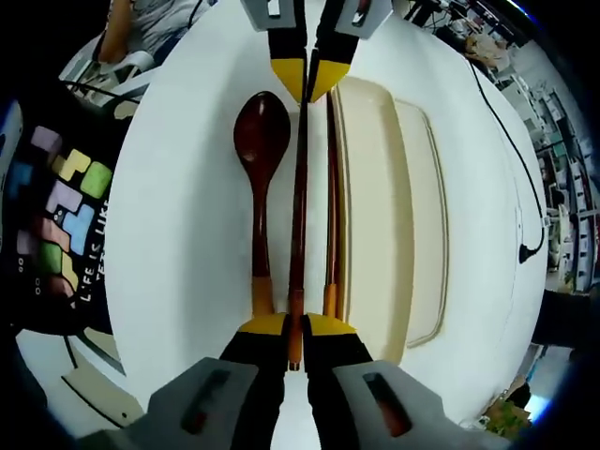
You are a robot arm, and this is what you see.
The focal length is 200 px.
Depth of the point at (209, 348) from the viewer? Report lengths in cm.
Answer: 11.8
What is the direct line distance between the point at (443, 236) and the point at (369, 114)? Report lengths in cm.
Answer: 13.3
Need the closer of the point at (169, 243) and the point at (443, 236) to the camera.
Answer: point at (169, 243)
How far from the camera would you say the point at (221, 127) is? Report lengths in cm.
Answer: 13.5
